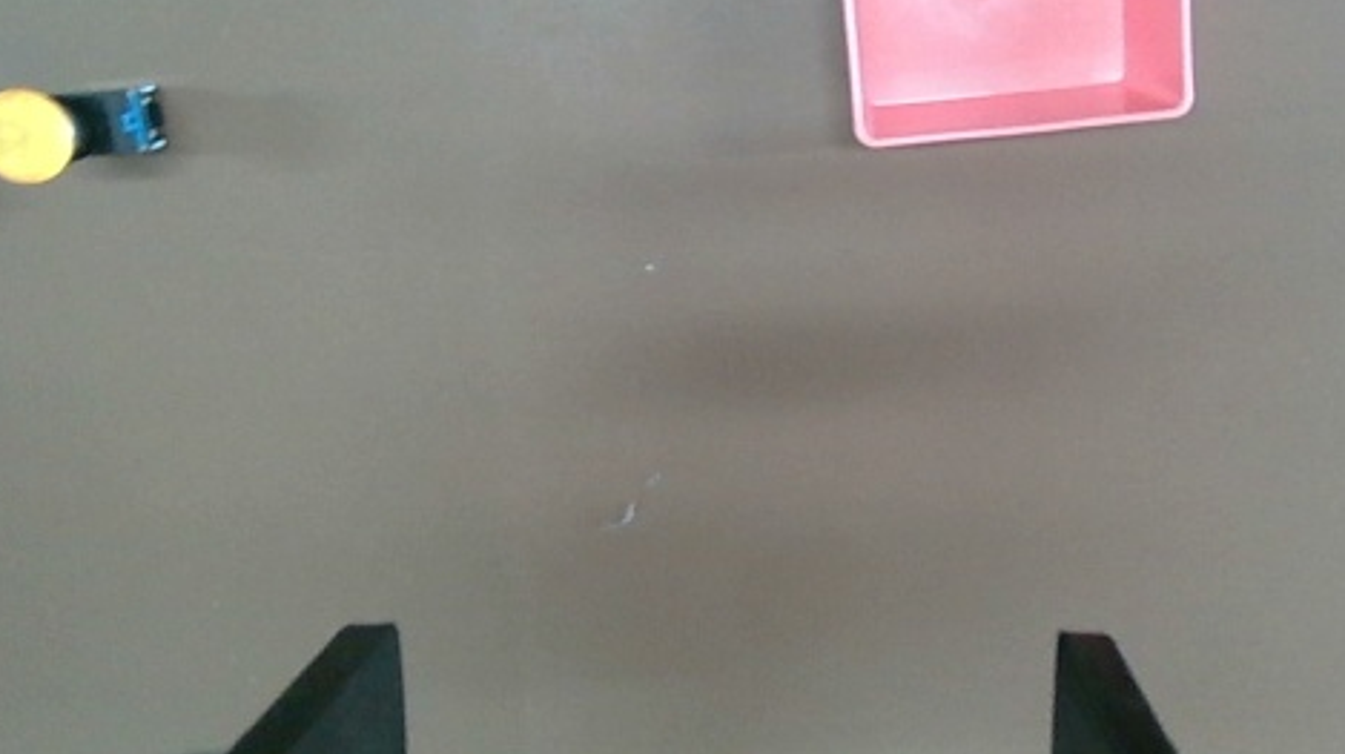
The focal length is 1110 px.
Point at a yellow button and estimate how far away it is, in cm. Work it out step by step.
Position in the image: (24, 136)
Endpoints: (24, 90), (24, 182)
Span in the image = 182 - 90 = 92 px
Physical span ≈ 3.8 cm
Distance from the camera = focal length × physical span / span in the image = 1110 × 3.8 / 92 = 45.8 cm
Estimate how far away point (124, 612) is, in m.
0.591
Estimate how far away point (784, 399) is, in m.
0.573
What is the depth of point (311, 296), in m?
0.554
